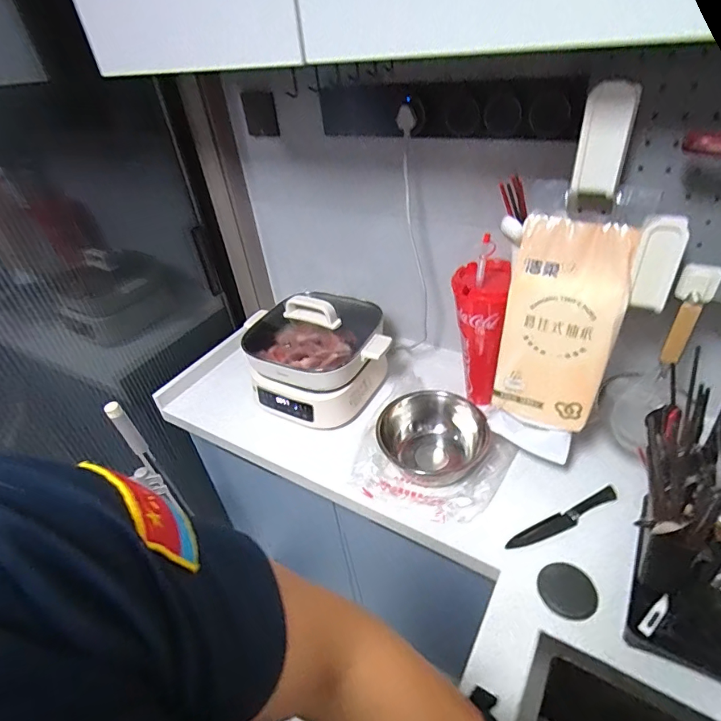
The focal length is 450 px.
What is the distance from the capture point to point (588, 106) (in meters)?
0.52

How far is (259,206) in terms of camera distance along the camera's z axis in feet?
4.03

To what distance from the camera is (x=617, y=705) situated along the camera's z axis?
2.208 ft

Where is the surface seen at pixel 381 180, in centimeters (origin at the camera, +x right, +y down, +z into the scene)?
(4.9, -41.7, 103.4)

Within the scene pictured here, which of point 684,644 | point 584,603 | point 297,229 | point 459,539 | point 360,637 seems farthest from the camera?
point 297,229

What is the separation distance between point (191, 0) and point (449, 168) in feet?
1.70

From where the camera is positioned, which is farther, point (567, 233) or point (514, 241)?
point (514, 241)

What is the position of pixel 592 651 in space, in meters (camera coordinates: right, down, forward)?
(0.318, 0.400, 0.613)

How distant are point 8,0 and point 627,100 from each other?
0.79 m

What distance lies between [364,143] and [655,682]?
102.3cm

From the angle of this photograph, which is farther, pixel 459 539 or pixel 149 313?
pixel 149 313

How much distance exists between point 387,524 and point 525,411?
0.33 meters

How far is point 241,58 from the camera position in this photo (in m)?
0.70

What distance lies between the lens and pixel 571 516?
76.6 centimetres

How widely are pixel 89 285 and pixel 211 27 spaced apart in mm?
928

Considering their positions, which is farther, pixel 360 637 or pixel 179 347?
pixel 179 347

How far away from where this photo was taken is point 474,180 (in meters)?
0.85

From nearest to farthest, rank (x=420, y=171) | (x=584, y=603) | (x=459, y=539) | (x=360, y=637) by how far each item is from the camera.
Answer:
(x=360, y=637)
(x=584, y=603)
(x=459, y=539)
(x=420, y=171)

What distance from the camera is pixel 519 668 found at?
0.60 m

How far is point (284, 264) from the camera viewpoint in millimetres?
1341

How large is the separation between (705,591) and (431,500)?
0.41 metres

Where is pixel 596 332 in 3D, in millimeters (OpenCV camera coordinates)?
(339, -40, 641)

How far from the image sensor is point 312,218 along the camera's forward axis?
121.4 cm
